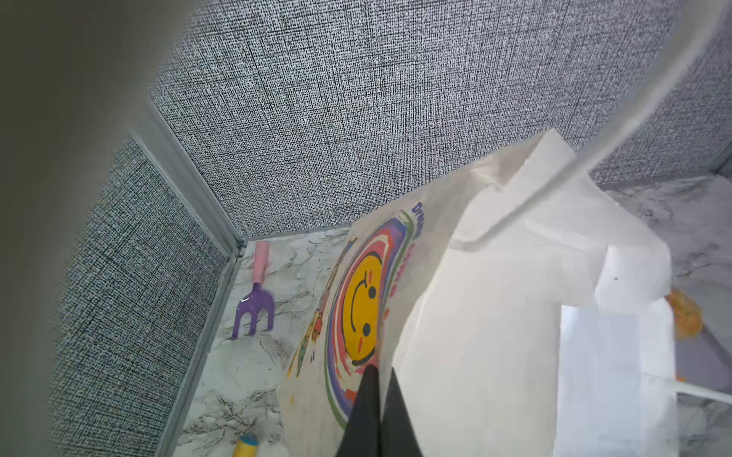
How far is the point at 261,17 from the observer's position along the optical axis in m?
0.382

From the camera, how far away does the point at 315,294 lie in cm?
49.6

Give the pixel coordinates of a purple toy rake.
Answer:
(256, 305)

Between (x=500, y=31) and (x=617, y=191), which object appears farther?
(x=617, y=191)

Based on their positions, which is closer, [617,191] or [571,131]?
[571,131]

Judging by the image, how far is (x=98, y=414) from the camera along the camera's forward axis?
0.335 meters

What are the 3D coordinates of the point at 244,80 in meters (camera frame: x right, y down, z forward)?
(-0.224, -0.244, 0.433)

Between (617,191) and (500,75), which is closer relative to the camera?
(500,75)

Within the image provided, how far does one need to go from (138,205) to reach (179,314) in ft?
0.642

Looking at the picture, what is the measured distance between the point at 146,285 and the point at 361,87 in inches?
19.00

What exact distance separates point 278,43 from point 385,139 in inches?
9.21

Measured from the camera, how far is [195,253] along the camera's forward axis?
54.3 cm

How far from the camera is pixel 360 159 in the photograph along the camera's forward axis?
548 mm

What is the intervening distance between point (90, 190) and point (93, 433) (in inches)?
11.91

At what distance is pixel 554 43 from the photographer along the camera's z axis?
1.441ft

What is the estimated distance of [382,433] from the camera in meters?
0.066

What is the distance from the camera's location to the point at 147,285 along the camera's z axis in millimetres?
428

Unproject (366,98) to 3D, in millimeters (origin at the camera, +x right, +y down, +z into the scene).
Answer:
(-18, -234, 470)
